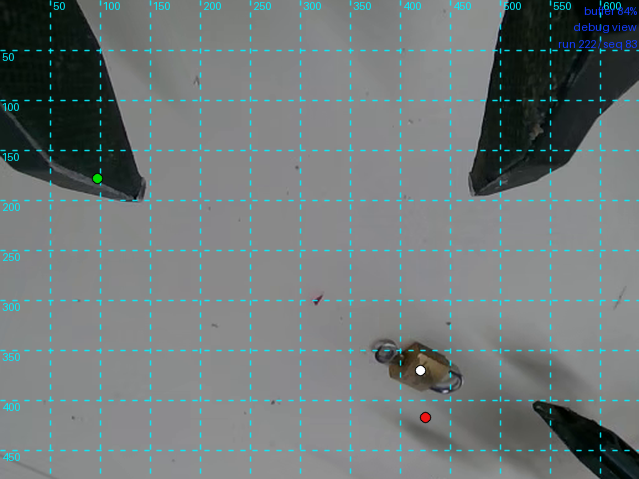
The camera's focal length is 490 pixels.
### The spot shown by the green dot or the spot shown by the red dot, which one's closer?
The spot shown by the green dot.

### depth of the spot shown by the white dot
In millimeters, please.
249 mm.

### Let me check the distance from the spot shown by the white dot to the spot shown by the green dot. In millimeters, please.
200 mm.

